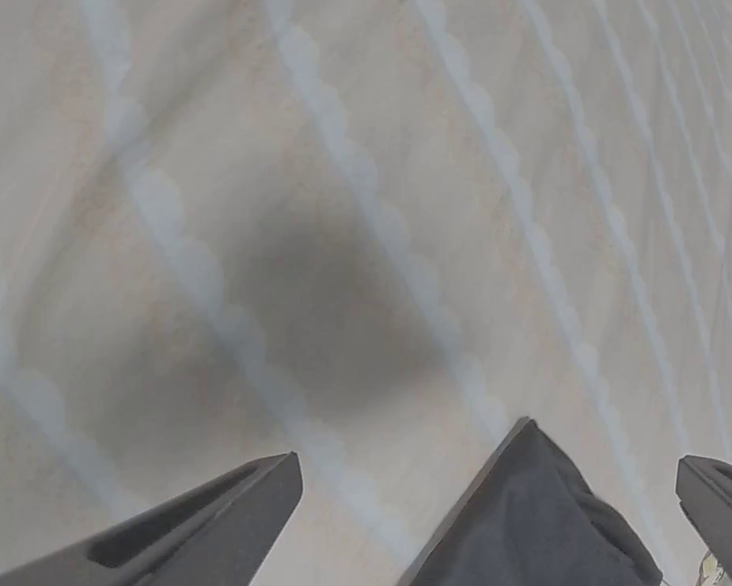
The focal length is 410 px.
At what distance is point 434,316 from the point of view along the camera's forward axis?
0.628ft

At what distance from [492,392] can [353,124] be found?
149 millimetres

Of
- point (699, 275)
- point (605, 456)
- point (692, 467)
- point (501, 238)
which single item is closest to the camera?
point (692, 467)

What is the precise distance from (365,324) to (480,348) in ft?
0.210

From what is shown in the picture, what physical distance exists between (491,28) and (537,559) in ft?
1.013

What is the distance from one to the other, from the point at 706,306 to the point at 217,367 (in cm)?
39.8

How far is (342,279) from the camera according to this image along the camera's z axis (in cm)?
17.5

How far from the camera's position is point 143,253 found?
0.147 meters

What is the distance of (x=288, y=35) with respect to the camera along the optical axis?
15.8cm

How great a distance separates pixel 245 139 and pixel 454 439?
166 mm

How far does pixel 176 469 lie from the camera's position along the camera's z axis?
0.153 m

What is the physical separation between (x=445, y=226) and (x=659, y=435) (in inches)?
10.55

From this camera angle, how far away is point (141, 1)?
0.135 m

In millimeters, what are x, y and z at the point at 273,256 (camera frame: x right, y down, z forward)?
(-36, -14, 164)

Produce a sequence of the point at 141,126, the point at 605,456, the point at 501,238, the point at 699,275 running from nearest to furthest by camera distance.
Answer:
the point at 141,126, the point at 501,238, the point at 605,456, the point at 699,275

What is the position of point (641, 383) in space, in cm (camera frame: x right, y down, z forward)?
(20.2, 7.3, 26.0)

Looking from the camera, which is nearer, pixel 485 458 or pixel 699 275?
pixel 485 458

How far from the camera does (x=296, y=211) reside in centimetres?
16.6

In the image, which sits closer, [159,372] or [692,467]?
[692,467]

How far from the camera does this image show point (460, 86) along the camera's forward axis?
0.190m

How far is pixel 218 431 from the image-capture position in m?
0.159

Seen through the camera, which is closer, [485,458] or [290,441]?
[290,441]

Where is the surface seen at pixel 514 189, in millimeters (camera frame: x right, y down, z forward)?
(78, -56, 206)
